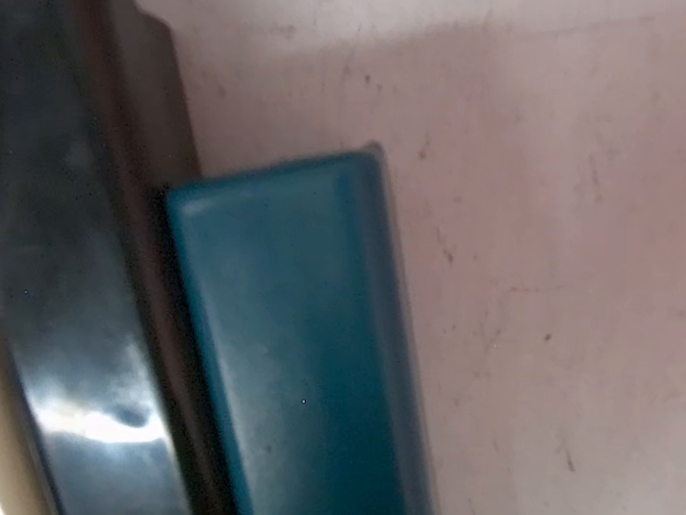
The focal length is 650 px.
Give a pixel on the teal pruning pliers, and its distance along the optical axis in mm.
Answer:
[329, 466], 85 mm

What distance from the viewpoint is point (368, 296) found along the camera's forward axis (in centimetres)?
8.1

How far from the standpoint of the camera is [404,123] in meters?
0.10

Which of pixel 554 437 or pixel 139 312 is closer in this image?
pixel 139 312

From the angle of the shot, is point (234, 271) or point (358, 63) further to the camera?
point (358, 63)

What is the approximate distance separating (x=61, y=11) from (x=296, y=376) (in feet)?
0.16

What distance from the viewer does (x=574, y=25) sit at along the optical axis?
10.0 cm

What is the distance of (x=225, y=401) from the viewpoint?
0.279ft

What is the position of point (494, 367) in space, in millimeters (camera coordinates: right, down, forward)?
(26, 18, 110)

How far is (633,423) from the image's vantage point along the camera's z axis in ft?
0.35

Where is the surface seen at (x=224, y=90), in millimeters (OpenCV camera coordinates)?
(-19, -24, 108)

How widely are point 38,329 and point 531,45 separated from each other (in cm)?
8.0

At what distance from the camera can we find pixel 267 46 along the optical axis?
0.348 feet

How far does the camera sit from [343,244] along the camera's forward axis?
0.08 m

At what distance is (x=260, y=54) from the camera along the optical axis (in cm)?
10.6

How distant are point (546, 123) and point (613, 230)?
0.063ft

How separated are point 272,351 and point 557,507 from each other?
6.4 centimetres

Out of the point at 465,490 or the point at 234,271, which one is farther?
the point at 465,490
